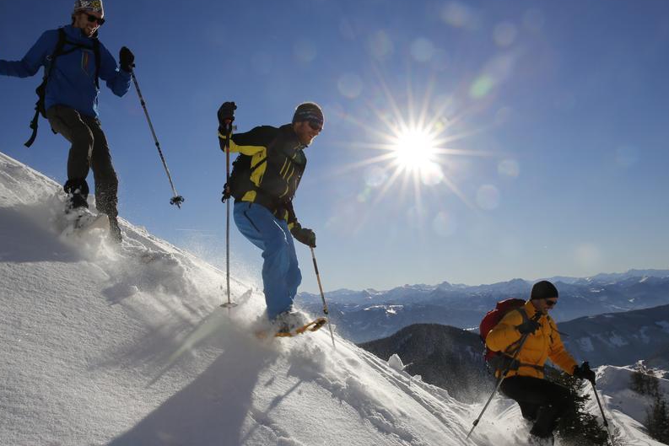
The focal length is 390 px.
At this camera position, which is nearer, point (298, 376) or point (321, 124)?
point (298, 376)

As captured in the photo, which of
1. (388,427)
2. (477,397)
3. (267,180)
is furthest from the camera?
(477,397)

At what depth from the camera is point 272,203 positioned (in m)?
4.18

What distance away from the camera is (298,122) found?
4325 mm

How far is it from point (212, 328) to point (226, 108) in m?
2.38

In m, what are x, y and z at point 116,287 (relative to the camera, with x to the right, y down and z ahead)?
(-1.82, 0.54, 3.05)

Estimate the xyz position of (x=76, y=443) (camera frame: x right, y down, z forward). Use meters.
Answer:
(-1.08, 0.92, 1.48)

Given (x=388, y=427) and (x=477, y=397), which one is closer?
(x=388, y=427)

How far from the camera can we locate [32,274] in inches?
103

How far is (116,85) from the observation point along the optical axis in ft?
15.8

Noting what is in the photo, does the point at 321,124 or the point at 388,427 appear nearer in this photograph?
the point at 388,427

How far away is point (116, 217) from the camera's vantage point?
4517mm

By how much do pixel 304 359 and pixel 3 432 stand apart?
7.84ft

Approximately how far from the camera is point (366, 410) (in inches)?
120

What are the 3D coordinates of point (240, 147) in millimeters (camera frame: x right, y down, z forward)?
(-1007, -787, 4090)

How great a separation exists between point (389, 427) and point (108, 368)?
6.79 ft

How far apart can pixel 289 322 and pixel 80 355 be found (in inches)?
74.8

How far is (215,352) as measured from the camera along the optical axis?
114 inches

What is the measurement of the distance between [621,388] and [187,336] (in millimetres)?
99645

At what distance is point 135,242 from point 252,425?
3622 mm

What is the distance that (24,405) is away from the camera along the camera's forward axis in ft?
4.97

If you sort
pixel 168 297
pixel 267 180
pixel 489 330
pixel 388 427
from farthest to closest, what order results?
pixel 489 330, pixel 267 180, pixel 168 297, pixel 388 427

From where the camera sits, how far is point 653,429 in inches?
2273
